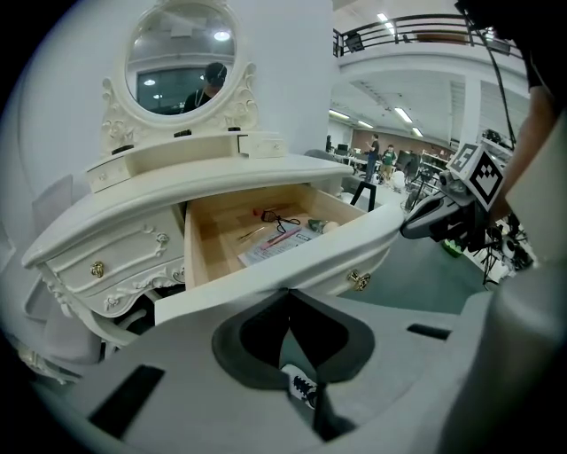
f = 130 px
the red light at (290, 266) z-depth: Red light not found.
drawer in frame: Yep.
point-to-point distance the surface at (197, 155)–the surface at (261, 244): 43.3 cm.
the surface at (283, 119) or the surface at (285, 236) in front: The surface at (285, 236).
